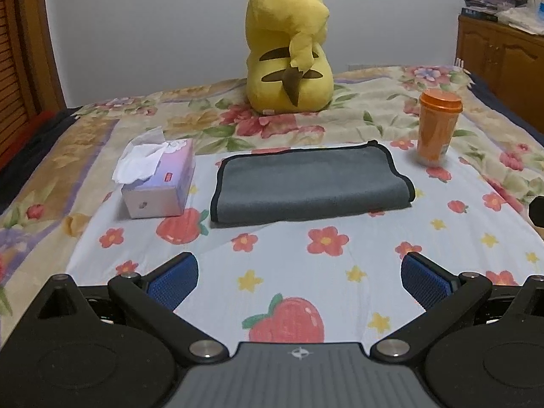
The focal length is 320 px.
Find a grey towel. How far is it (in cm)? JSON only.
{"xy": [295, 184], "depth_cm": 50.1}
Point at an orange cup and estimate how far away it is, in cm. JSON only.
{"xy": [441, 107], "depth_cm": 49.6}
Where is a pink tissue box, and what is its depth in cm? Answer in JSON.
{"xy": [160, 195], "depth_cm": 43.3}
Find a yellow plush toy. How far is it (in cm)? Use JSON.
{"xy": [285, 23], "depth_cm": 69.0}
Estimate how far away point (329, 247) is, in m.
0.405
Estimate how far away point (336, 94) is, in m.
0.947
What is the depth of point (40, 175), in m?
0.527
